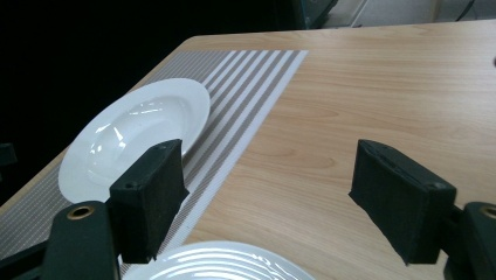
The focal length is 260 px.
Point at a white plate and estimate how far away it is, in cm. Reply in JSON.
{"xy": [159, 113], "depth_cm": 37.3}
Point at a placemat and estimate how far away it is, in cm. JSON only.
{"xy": [245, 77], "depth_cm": 38.7}
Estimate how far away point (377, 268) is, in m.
0.17
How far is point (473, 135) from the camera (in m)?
0.21
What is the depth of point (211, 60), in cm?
46.5
